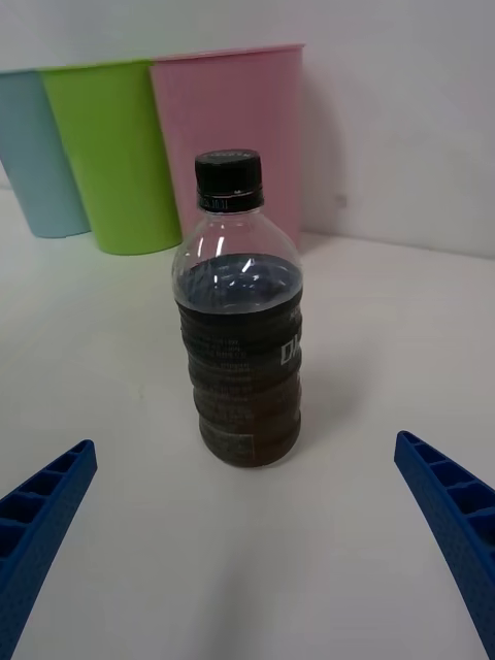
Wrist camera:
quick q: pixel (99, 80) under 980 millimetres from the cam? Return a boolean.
true
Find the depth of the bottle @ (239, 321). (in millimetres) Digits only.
192
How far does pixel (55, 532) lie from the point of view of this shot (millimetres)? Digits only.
106
